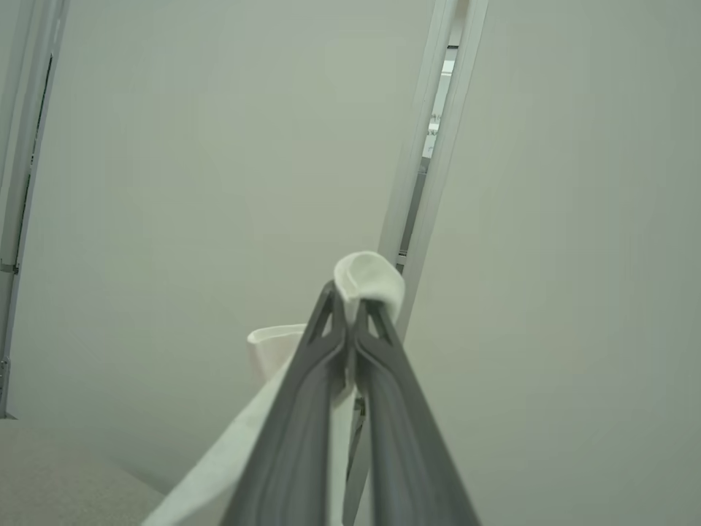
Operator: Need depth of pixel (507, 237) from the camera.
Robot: roughly 46.1 centimetres
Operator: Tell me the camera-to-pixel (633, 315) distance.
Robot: roughly 43.6 centimetres
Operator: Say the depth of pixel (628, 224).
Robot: roughly 43.2 centimetres
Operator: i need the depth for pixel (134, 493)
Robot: roughly 46.8 centimetres
